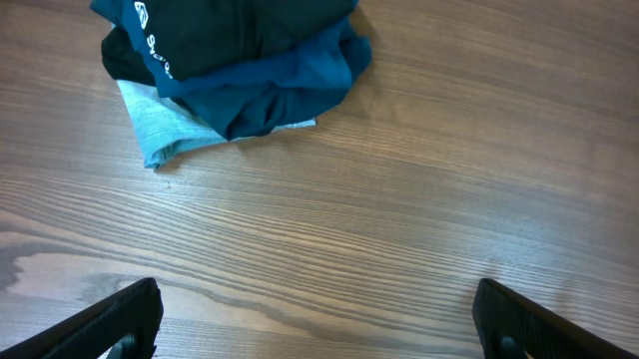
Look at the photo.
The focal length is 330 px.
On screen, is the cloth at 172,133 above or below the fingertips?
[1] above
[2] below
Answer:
1
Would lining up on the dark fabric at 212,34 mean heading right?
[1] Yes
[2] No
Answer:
2
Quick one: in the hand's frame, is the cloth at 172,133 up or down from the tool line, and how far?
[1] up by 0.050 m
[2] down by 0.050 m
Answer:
2
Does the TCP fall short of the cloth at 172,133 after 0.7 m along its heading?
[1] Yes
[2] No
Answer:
2
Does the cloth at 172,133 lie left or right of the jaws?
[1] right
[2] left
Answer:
2
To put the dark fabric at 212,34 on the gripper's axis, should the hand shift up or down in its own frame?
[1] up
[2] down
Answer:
1
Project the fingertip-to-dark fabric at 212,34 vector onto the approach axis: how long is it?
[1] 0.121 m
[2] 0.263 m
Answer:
2
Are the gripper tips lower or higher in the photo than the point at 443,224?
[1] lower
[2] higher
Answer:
1
